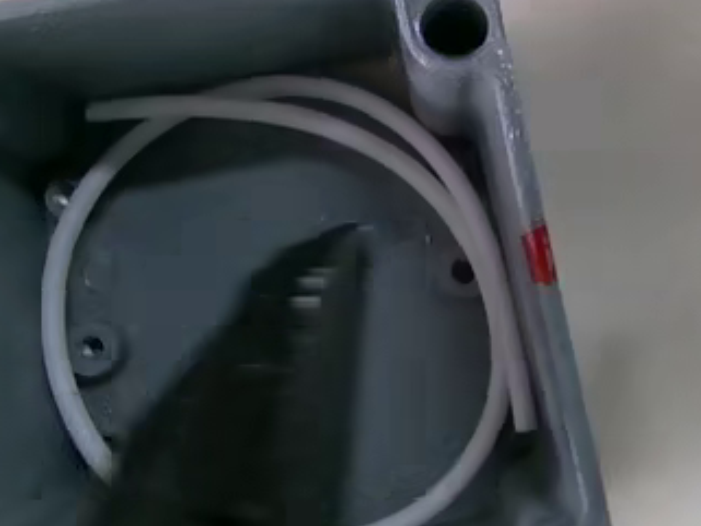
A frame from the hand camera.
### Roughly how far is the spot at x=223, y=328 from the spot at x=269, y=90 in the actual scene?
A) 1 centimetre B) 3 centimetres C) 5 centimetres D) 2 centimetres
C)

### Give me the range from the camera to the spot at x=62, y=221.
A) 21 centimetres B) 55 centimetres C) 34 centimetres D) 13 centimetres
D)

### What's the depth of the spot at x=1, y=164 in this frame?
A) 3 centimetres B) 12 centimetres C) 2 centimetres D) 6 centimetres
B)

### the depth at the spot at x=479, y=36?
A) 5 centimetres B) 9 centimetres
B)

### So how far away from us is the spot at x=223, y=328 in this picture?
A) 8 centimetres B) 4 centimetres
A)

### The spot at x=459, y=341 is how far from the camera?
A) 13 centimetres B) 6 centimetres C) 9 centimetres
A)

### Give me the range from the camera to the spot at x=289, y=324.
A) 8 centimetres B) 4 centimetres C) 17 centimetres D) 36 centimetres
A)

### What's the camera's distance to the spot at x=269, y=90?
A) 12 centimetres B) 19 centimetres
A)

